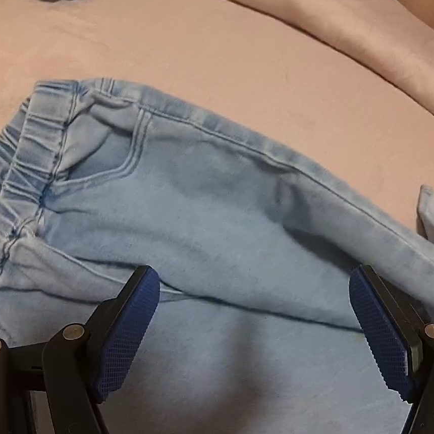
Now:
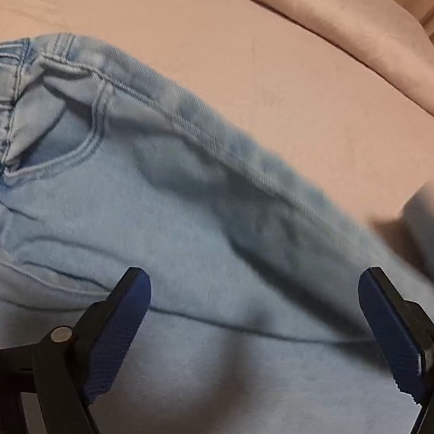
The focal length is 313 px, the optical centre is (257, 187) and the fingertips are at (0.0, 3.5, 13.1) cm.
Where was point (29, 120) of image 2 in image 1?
[79, 139]
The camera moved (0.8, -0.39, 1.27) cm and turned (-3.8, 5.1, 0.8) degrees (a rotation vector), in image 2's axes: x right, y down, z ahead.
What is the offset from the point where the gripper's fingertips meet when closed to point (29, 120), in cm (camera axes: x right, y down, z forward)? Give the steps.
Match in image 1: (79, 139)
Lens distortion: too large to triangulate
Estimated depth ≈ 14.4 cm
Right of the camera ≈ -13.3 cm
Down from the camera ≈ -3.9 cm
From the fingertips = (right, down, depth) − fingertips = (-13.3, -3.9, 14.4) − (0.0, 3.5, 13.1) = (-13.3, -7.4, 1.3) cm
Between the fingers? no
